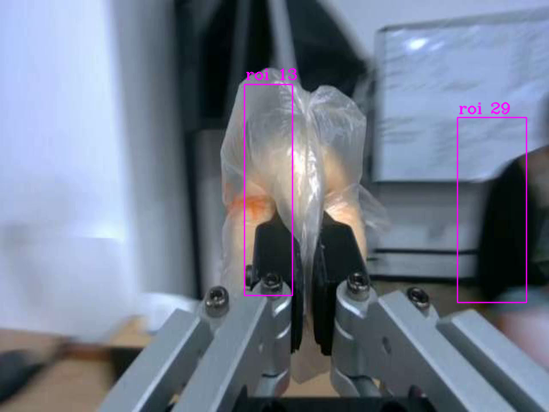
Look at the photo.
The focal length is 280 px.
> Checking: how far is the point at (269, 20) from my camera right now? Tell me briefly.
91.9 cm from the camera.
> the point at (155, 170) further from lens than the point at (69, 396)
yes
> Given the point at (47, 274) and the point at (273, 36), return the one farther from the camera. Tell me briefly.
The point at (273, 36) is more distant.
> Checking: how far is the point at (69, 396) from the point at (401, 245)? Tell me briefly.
My estimate is 245.9 cm.
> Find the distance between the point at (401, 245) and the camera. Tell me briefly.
Its depth is about 247.5 cm.
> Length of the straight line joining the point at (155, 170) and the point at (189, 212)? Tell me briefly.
Best guess: 11.9 cm.
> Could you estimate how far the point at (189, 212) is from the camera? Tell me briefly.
75.9 cm.
